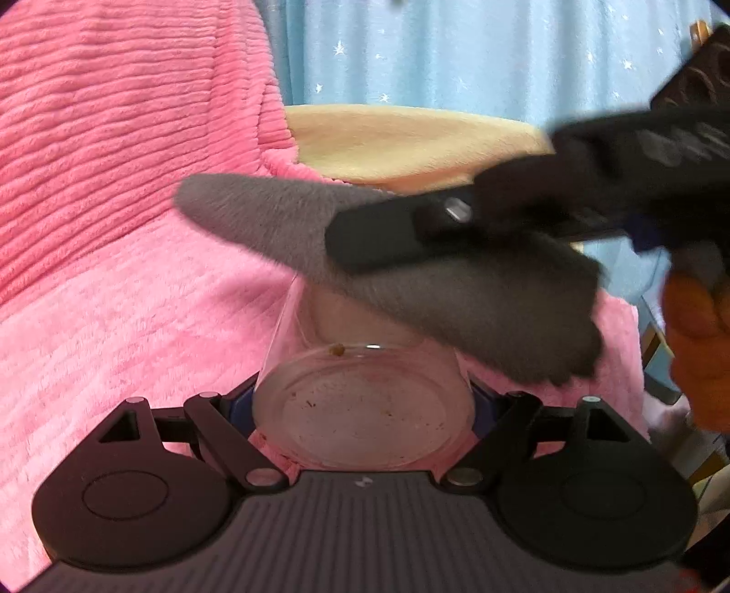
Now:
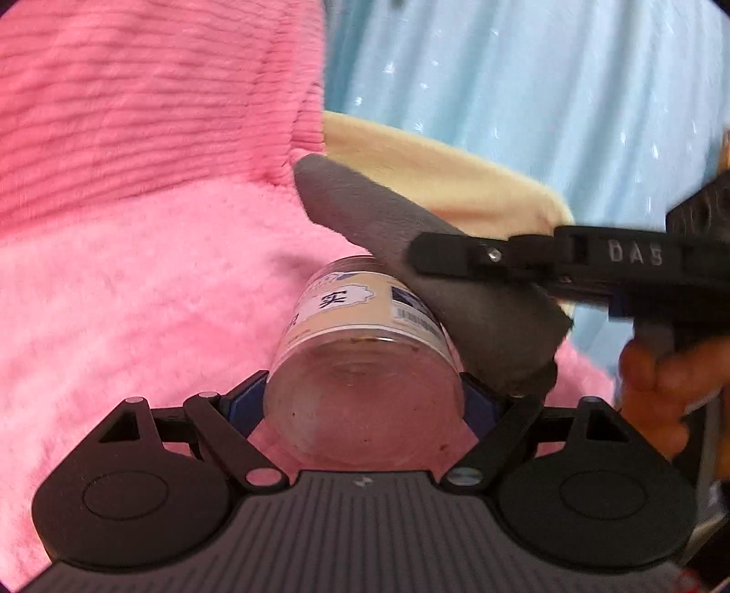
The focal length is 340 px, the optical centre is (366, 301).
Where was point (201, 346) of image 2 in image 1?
[191, 361]
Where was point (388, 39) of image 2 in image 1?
[329, 21]
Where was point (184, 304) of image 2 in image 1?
[173, 325]
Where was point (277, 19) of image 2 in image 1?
[212, 33]
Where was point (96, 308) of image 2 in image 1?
[93, 349]
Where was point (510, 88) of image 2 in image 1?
[464, 36]
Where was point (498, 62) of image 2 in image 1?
[445, 14]
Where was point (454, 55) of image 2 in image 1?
[399, 19]
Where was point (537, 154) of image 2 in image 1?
[510, 95]
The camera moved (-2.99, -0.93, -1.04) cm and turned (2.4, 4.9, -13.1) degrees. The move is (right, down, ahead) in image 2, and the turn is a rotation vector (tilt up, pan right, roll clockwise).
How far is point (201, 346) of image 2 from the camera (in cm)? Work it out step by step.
Match in image 1: (191, 361)
Lens distortion: too large to triangulate
Estimated depth ≈ 18.0 cm
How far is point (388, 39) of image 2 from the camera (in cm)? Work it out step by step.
Match in image 1: (329, 21)
Lens distortion: too large to triangulate
Estimated depth ≈ 45.5 cm
